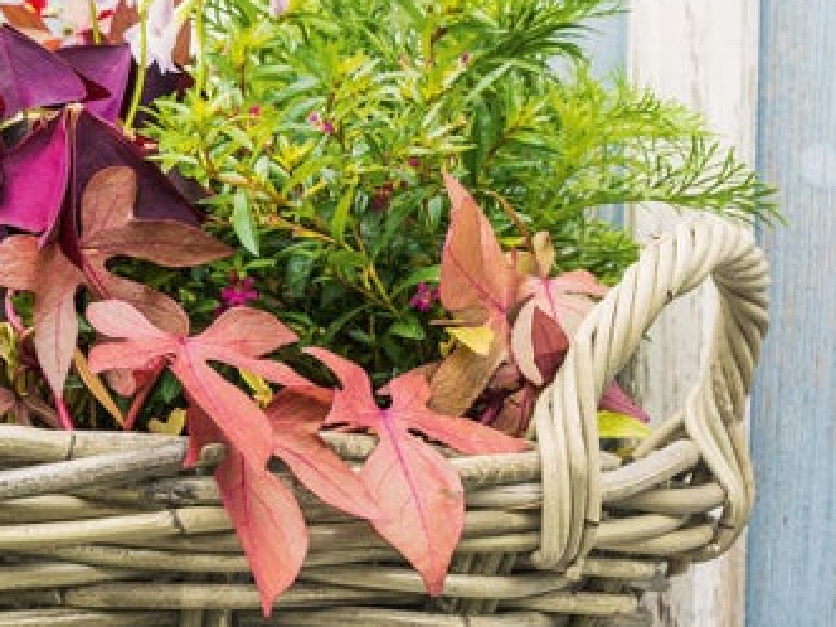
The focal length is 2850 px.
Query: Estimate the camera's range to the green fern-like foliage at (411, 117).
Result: 37.2 inches.
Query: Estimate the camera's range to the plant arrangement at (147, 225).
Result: 36.1 inches.
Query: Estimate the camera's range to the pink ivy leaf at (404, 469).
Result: 34.6 inches.
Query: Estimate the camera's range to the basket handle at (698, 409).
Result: 38.0 inches.
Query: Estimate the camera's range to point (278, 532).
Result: 34.2 inches.
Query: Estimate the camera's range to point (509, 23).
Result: 38.0 inches.
